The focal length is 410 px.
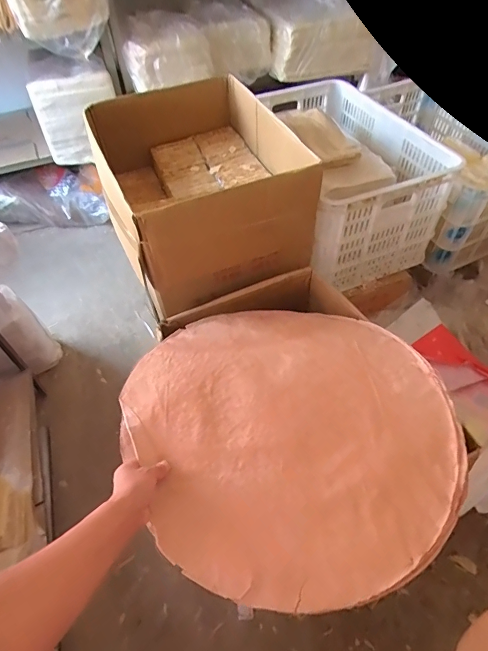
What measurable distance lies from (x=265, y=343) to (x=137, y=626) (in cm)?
86.0

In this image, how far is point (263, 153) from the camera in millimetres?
1131

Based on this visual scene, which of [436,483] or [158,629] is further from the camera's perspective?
[158,629]

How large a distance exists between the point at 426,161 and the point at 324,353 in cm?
77.1

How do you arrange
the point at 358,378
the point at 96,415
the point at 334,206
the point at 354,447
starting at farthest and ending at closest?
the point at 96,415 > the point at 334,206 > the point at 358,378 > the point at 354,447

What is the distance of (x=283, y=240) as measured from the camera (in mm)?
956

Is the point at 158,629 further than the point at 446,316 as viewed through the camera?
No

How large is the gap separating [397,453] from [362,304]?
686mm

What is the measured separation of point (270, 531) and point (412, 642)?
83.9cm

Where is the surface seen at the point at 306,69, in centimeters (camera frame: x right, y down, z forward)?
(31.8, -129.7, 205.7)

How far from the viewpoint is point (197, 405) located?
0.671 meters

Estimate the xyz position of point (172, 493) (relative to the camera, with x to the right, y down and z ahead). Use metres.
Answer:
(-0.102, 0.239, 0.575)

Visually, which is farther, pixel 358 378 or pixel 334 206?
pixel 334 206

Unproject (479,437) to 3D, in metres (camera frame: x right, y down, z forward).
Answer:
(0.635, 0.301, 1.092)

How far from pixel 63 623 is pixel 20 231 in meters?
1.950

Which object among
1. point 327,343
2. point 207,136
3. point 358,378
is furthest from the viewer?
point 207,136

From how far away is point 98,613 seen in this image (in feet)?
3.512

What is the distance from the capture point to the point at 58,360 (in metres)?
1.567

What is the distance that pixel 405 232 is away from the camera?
3.742 feet

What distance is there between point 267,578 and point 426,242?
104.3 cm

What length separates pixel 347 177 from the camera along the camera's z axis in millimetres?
1166

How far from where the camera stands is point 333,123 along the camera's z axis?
1.286 meters

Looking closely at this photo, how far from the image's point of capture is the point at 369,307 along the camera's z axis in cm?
124.8
